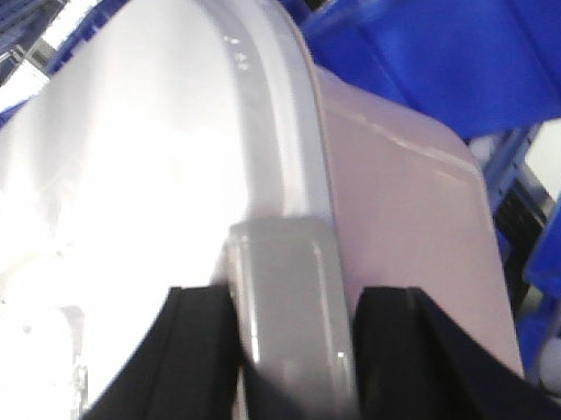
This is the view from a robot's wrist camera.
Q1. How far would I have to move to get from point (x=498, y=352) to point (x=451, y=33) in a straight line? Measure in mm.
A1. 322 mm

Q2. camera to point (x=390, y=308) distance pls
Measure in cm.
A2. 11 cm

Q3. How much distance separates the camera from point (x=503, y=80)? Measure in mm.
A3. 477 mm

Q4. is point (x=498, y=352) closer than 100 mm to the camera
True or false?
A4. false

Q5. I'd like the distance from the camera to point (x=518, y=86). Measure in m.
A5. 0.47 m

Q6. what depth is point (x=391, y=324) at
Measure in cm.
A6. 10 cm

